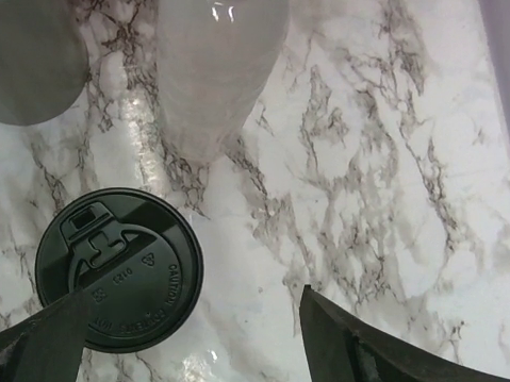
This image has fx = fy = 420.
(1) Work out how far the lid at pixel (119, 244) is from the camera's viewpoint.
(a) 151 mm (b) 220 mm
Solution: b
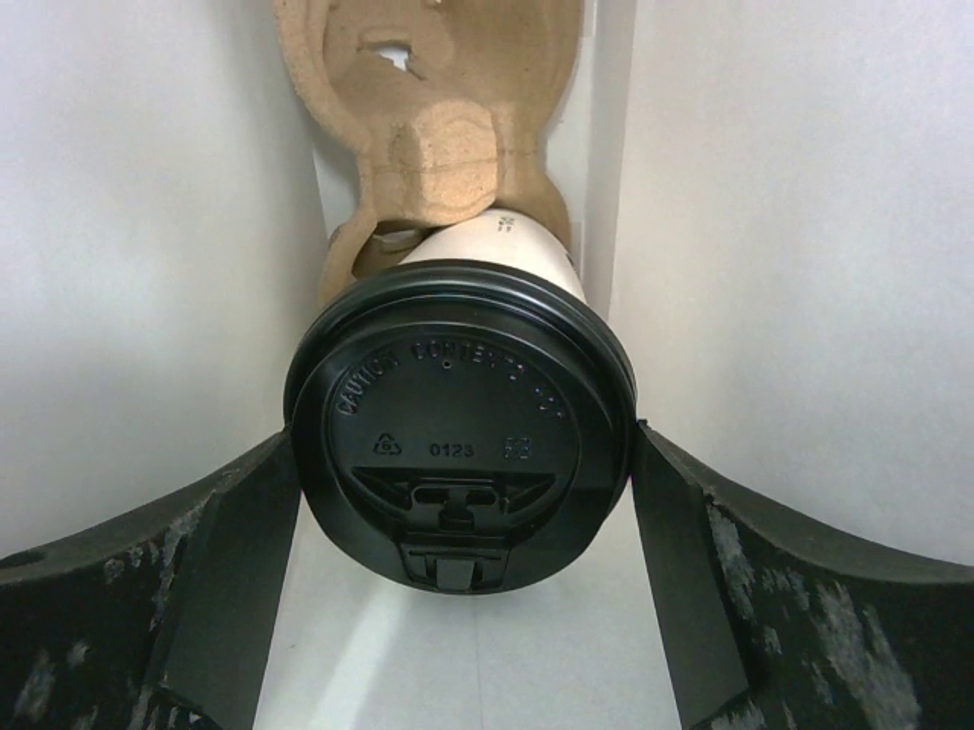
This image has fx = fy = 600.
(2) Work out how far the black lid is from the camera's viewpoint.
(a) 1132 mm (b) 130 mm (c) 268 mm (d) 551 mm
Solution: b
